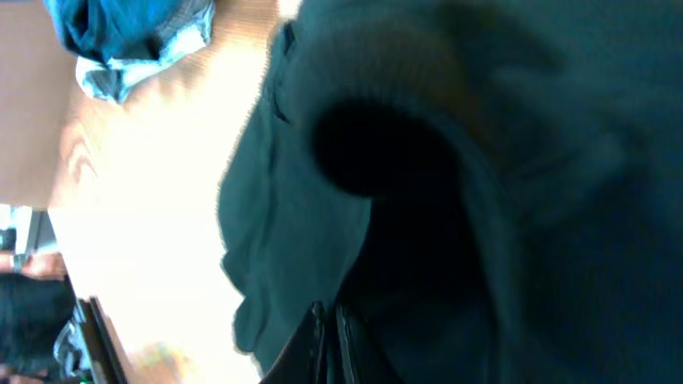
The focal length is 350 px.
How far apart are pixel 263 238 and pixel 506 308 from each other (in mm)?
93

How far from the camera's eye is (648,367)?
10.5 centimetres

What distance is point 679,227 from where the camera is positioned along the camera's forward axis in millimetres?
104

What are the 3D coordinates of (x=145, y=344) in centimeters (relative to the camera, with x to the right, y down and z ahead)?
(-20.0, 15.9, 35.6)

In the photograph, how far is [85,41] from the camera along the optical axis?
0.972 ft

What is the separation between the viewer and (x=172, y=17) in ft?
0.931

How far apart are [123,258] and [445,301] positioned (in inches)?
16.53

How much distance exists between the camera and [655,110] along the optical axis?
109 millimetres

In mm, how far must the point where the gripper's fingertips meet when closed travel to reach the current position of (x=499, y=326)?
61

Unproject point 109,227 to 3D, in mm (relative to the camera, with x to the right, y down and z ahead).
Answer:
(-305, 49, 458)

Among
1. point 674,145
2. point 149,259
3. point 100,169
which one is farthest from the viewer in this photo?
point 100,169

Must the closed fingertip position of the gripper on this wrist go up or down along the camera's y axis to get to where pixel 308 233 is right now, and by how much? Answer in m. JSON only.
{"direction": "up", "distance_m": 0.020}

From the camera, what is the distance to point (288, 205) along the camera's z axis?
12.9 cm

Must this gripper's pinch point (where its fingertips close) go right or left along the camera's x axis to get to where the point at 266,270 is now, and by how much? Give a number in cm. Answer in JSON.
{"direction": "left", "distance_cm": 2.8}

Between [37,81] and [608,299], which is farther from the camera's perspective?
[37,81]

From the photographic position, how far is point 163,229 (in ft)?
1.133

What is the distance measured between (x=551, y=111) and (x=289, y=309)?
0.388 feet

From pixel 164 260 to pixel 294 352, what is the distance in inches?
12.62

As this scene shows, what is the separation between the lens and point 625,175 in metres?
0.111

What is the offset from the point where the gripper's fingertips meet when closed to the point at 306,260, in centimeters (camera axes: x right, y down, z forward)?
(-1.1, -1.0, 2.8)

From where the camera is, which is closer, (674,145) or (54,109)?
(674,145)

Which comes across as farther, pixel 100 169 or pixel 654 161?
pixel 100 169

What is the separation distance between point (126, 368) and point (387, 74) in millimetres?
446

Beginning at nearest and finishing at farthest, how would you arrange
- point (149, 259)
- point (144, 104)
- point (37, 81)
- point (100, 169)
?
point (149, 259) < point (144, 104) < point (100, 169) < point (37, 81)

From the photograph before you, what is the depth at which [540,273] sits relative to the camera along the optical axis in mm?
117

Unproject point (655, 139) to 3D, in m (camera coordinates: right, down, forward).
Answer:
(0.101, -0.016, 0.108)

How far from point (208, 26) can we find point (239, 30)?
4.8 centimetres
